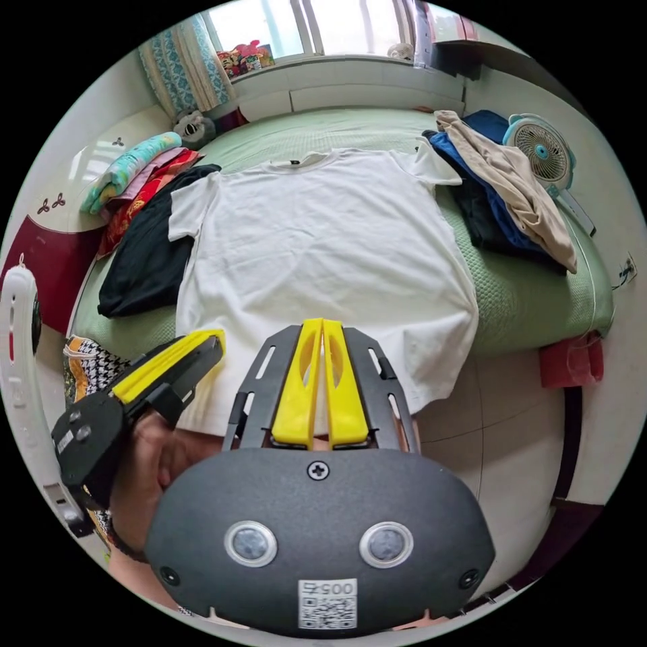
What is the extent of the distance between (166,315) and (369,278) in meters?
0.40

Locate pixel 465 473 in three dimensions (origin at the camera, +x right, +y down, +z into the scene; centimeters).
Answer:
(60.7, 62.4, 53.1)

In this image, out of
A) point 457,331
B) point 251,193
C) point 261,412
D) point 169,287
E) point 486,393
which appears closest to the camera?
point 261,412

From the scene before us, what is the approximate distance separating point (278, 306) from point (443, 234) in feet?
0.96

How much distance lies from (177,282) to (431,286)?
0.45 meters

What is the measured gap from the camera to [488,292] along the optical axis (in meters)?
0.23

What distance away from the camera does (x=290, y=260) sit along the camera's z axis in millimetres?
286

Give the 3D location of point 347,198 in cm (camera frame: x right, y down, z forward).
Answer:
(4.3, -25.9, 32.0)

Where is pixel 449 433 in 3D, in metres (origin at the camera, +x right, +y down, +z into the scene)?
(0.516, 0.429, 0.610)

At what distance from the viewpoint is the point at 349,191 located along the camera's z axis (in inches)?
12.91

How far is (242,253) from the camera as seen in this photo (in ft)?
1.03

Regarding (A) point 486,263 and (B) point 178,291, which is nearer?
(A) point 486,263

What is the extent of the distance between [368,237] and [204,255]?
0.33 m

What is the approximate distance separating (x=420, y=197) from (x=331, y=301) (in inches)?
11.43

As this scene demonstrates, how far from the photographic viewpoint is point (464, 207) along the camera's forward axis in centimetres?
25.1

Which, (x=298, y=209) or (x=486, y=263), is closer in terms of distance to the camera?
(x=486, y=263)

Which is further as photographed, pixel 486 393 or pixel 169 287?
pixel 486 393

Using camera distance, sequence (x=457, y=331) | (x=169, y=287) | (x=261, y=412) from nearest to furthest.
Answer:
(x=261, y=412) → (x=457, y=331) → (x=169, y=287)

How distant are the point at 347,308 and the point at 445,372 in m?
0.17

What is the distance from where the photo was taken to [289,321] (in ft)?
0.86

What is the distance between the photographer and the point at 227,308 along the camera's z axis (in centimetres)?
28.2

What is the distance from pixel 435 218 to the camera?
270mm

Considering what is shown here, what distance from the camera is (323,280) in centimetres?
26.6
